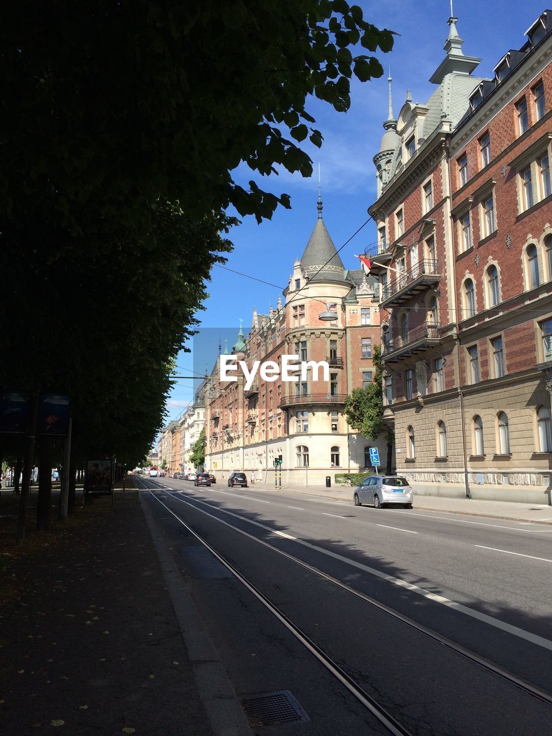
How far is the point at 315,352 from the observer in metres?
64.2

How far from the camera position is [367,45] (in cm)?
492

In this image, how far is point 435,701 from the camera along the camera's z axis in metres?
4.52

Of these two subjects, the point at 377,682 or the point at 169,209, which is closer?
the point at 377,682

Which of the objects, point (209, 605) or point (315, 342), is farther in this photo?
point (315, 342)

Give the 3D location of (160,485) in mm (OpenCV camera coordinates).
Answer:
(-15102, 15328, 78875)

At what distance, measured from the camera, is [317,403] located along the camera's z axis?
205 feet

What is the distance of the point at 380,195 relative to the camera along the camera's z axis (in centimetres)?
4362

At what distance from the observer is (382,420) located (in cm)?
4812

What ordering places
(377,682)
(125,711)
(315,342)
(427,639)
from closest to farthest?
(125,711), (377,682), (427,639), (315,342)

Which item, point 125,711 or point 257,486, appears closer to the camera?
point 125,711

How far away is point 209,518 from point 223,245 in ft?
42.6

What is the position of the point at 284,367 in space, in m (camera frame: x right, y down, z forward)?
(0.95, -0.09, 63.91)

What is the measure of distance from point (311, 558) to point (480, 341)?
22418 mm

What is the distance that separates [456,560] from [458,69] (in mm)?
37025

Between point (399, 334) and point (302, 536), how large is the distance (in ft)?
89.1

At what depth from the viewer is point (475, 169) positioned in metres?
32.5

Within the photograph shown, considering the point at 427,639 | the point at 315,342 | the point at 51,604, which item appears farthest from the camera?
the point at 315,342

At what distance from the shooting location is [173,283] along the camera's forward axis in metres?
10.6

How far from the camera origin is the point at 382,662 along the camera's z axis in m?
5.44

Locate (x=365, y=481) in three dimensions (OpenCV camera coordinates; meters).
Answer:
(4.64, 5.90, 31.27)

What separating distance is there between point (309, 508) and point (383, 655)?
76.2 feet

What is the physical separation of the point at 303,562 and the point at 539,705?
23.3 ft
